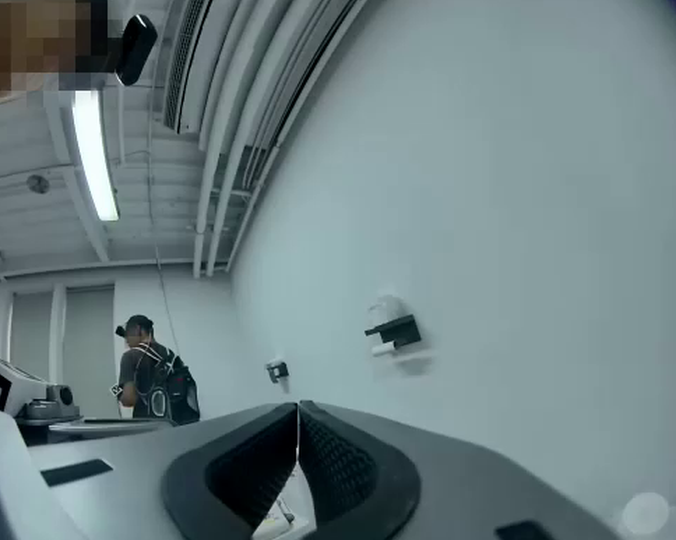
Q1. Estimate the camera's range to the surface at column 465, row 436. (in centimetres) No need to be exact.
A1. 56 cm, roughly.

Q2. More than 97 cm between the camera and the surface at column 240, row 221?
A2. Yes.

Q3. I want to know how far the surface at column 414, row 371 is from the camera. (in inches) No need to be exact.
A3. 29 in from the camera.

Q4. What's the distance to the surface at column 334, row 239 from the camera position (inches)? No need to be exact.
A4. That's 43 in.

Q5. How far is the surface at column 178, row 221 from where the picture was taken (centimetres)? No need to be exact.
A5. 200 cm, roughly.

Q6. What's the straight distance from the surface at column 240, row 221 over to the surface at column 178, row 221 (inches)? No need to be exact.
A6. approx 30 in

